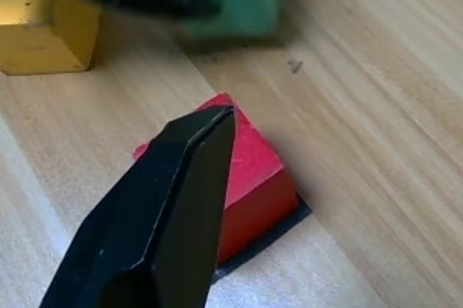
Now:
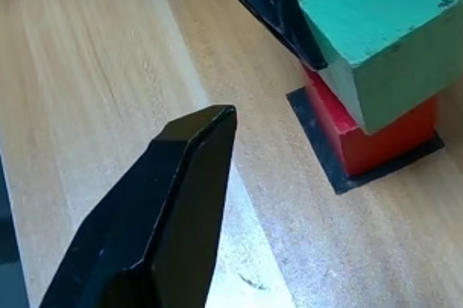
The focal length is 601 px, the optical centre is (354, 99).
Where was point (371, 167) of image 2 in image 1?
[239, 249]
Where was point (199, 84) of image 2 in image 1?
[41, 190]
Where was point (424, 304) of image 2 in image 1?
out of view
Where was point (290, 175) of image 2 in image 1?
hidden
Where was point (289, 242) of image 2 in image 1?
out of view
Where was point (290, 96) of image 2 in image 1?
hidden
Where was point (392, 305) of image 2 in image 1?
out of view
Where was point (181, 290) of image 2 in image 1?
on the gripper
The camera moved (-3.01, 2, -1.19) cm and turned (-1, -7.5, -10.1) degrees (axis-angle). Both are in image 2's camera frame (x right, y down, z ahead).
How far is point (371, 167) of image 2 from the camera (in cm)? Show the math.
Same point in image 1: (239, 249)
Lens distortion: small
Corrected for the turn = (239, 249) rotated by (1, 7.5, 10.1) degrees = (296, 220)
Disparity in x = 296 - 371 = -75 px
Pixels from centre = 296 - 354 = -58 px
Depth = (focal length * move right - pixels from centre * move ahead) / disparity = (601 * (-3.01) - (-58) * (-1.19)) / (-75) = (-1809.01 - 69.02) / (-75) = -1878.03 / (-75) = 25.0 cm
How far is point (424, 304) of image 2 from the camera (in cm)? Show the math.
Same point in image 1: out of view, so can't triangulate
Depth ≈ 21.5 cm
